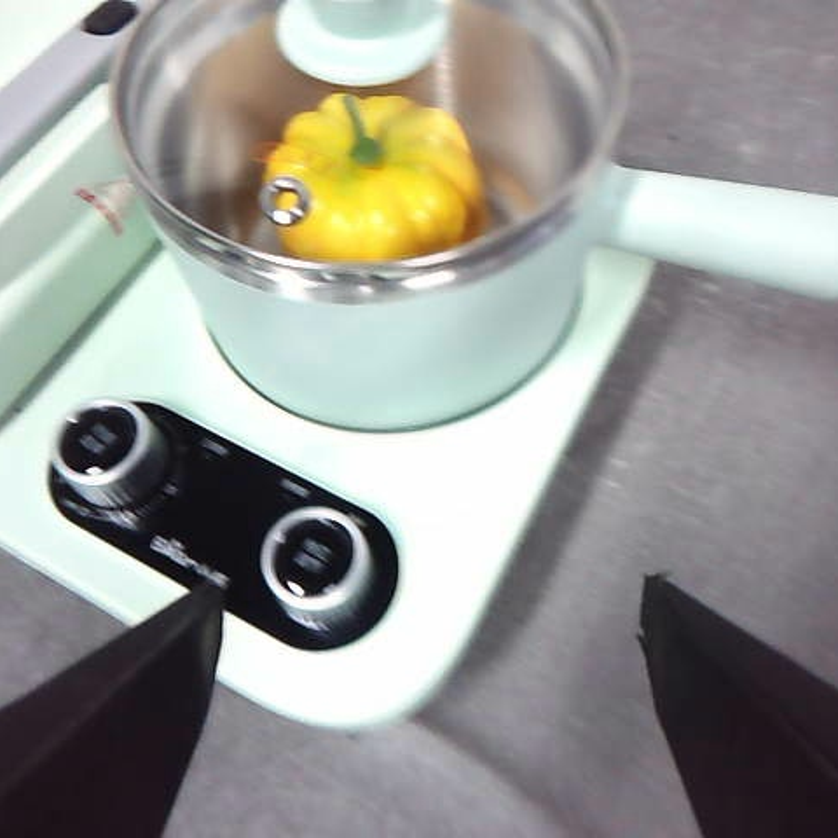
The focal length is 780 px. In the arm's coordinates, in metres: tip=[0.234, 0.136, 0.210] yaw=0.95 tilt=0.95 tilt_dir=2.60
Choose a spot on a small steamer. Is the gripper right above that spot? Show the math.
Small steamer: pixel (397, 332)
Where the gripper would land: (477, 784)
Error right in the picture ≈ -0.017 m
Error up in the picture ≈ 0.103 m
Picture right, in the arm's axes = (cos(yaw), sin(yaw)) = (cos(0.95), sin(0.95)) = (0.582, 0.813)
Picture up, in the arm's axes = (-sin(yaw), cos(yaw)) = (-0.813, 0.582)
Move = error right × picture right + error up × picture up = -0.017 × (0.582, 0.813) + 0.103 × (-0.813, 0.582) = (-0.094, 0.046) m
Goal = tip + move = (0.234, 0.136) + (-0.094, 0.046) = (0.140, 0.182) m
Distance to move = √((-0.094)² + 0.046²) = 0.105 m
Lined up (within 0.02 m)? 0.105 ≥ 0.02, so no
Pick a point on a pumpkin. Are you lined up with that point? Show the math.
Pumpkin: pixel (376, 175)
Where the gripper would land: (477, 784)
Error right in the picture ≈ -0.028 m
Error up in the picture ≈ 0.178 m
Picture right, in the arm's axes = (cos(yaw), sin(yaw)) = (cos(0.95), sin(0.95)) = (0.582, 0.813)
Picture up, in the arm's axes = (-sin(yaw), cos(yaw)) = (-0.813, 0.582)
Move = error right × picture right + error up × picture up = -0.028 × (0.582, 0.813) + 0.178 × (-0.813, 0.582) = (-0.161, 0.081) m
Goal = tip + move = (0.234, 0.136) + (-0.161, 0.081) = (0.073, 0.217) m
Distance to move = √((-0.161)² + 0.081²) = 0.180 m
Lined up (within 0.02 m)? 0.180 ≥ 0.02, so no
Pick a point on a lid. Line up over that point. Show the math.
Lid: pixel (362, 133)
Where the gripper would land: (477, 784)
Error right in the picture ≈ -0.032 m
Error up in the picture ≈ 0.191 m
Picture right, in the arm's axes = (cos(yaw), sin(yaw)) = (cos(0.95), sin(0.95)) = (0.582, 0.813)
Picture up, in the arm's axes = (-sin(yaw), cos(yaw)) = (-0.813, 0.582)
Move = error right × picture right + error up × picture up = -0.032 × (0.582, 0.813) + 0.191 × (-0.813, 0.582) = (-0.174, 0.085) m
Goal = tip + move = (0.234, 0.136) + (-0.174, 0.085) = (0.060, 0.221) m
Distance to move = √((-0.174)² + 0.085²) = 0.194 m
Lined up before the move (within 0.02 m)? 0.194 ≥ 0.02, so no
